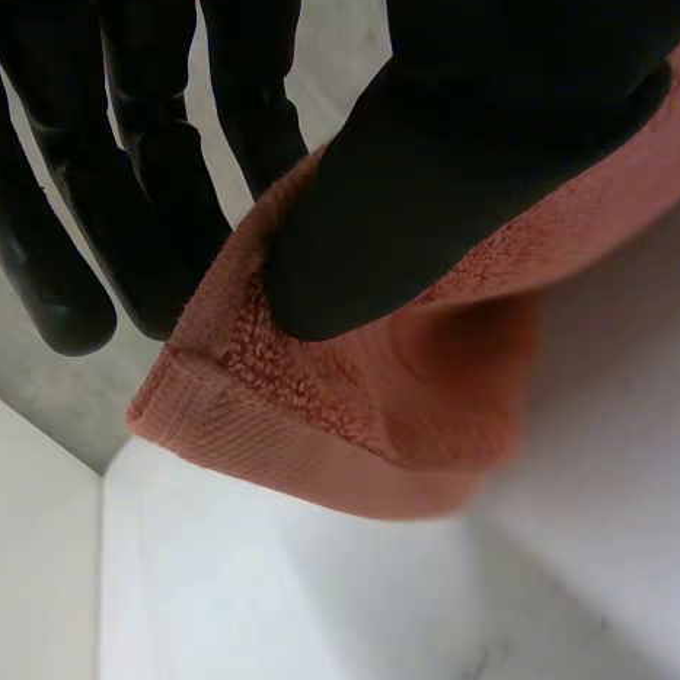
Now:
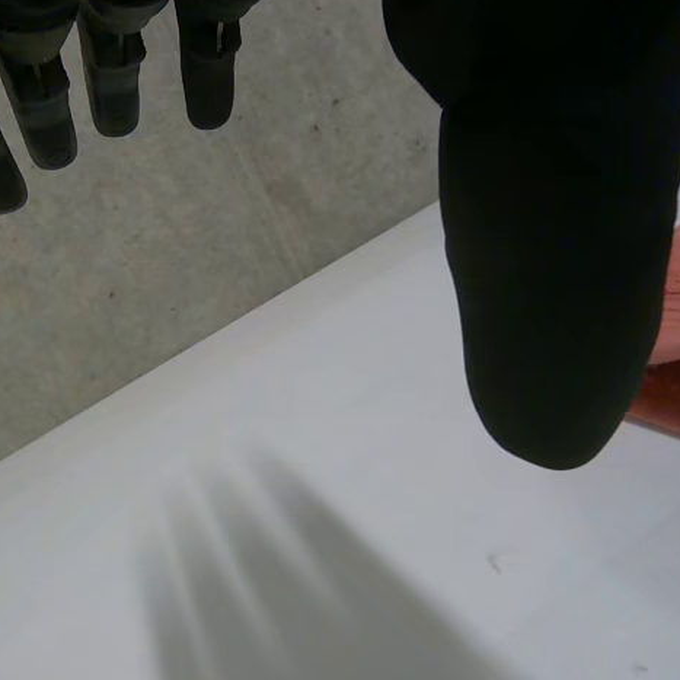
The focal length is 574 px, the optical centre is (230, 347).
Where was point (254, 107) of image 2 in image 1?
[309, 34]
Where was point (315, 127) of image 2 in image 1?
[369, 35]
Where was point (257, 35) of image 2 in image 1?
out of view
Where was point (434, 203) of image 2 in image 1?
hidden
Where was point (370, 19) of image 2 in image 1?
out of view
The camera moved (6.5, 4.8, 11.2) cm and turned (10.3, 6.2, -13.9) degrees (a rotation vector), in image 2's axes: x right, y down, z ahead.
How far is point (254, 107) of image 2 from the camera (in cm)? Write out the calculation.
In image 1: (309, 34)
Lens distortion: small
Without the rotation = (309, 34) rotated by (-10.3, -6.2, 13.9) degrees = (298, 178)
Shift in y = 178 - 107 = 71 px
Pixels from centre = 178 - 347 = -169 px
Depth = (focal length * move down - pixels from centre * move ahead) / shift = (574 * 4.8 - (-169) * 11.2) / 71 = (2755.2 - (-1892.8)) / 71 = 4648 / 71 = 65.5 cm
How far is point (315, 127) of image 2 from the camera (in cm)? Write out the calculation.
In image 1: (369, 35)
Lens distortion: small
Without the rotation = (369, 35) rotated by (-10.3, -6.2, 13.9) degrees = (350, 193)
Shift in y = 193 - 127 = 66 px
Pixels from centre = 193 - 347 = -154 px
Depth = (focal length * move down - pixels from centre * move ahead) / shift = (574 * 4.8 - (-154) * 11.2) / 66 = (2755.2 - (-1724.8)) / 66 = 4480 / 66 = 67.9 cm
